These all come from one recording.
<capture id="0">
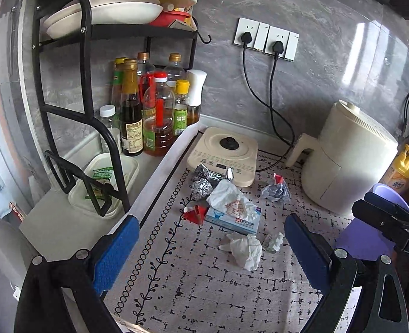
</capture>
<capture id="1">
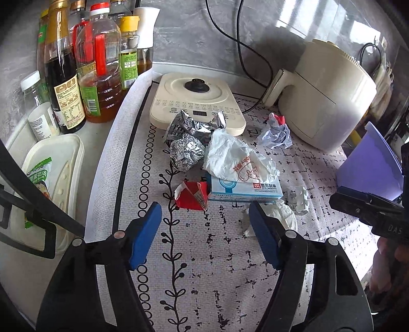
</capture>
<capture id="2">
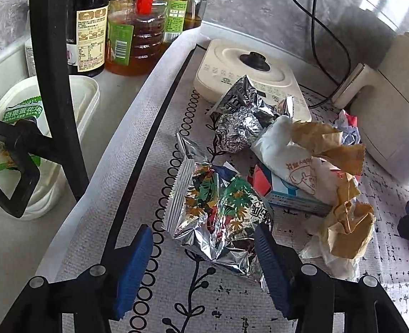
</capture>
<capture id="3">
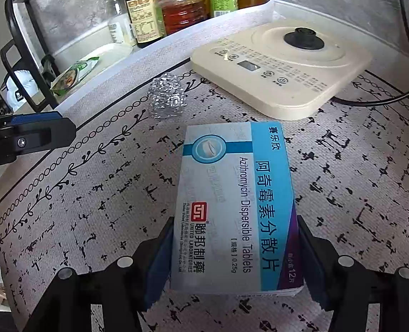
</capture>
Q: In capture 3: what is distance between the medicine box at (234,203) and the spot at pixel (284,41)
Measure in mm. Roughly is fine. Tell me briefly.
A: The distance is about 245 millimetres.
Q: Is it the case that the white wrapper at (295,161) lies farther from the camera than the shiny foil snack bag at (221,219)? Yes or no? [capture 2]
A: Yes
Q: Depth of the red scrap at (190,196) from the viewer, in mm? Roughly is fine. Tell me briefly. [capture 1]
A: Its depth is about 176 millimetres.
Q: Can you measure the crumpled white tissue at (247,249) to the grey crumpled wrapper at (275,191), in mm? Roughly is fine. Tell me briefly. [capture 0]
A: roughly 159 millimetres
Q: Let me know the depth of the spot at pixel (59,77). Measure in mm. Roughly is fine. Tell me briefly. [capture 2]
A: That's 64 millimetres.
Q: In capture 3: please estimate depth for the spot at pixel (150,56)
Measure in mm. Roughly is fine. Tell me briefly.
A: I'd say 267 millimetres.
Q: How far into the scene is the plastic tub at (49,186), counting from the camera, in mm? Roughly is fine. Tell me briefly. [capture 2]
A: 131 millimetres or so.
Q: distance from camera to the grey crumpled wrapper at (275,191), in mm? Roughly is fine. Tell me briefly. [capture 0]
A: 390 millimetres, roughly.
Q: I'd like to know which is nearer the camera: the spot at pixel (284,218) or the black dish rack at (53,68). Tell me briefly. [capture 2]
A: The closer one is the black dish rack at (53,68).
